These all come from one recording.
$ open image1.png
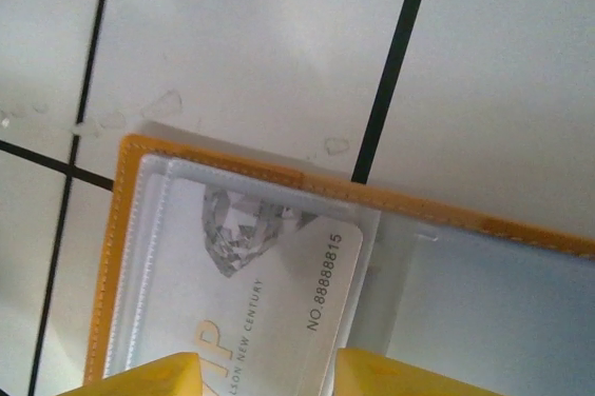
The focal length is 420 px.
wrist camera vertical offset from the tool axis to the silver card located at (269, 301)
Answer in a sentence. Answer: You need 0.6 cm up.
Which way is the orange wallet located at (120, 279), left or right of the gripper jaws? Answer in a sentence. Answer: That's left.
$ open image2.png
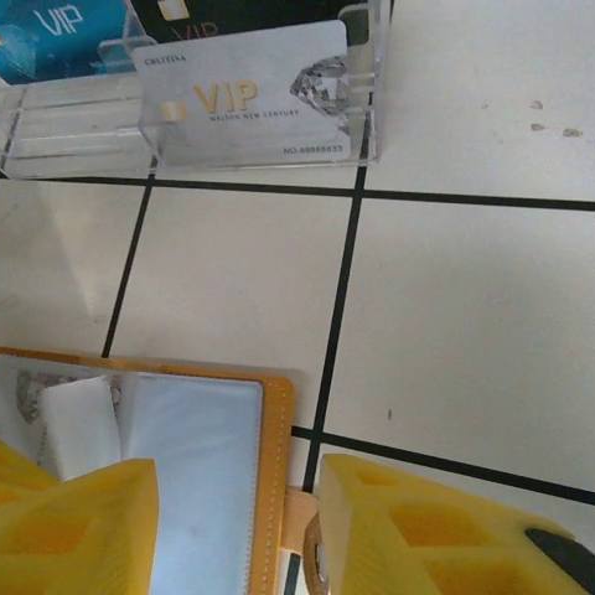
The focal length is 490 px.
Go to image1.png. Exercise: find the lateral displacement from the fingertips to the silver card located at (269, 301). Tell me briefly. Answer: About 0.1 cm to the right, I think.
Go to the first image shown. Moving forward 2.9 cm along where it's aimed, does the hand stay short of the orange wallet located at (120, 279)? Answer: yes
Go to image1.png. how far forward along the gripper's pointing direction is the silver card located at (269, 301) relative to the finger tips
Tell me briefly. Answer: 1.8 cm along the approach axis.
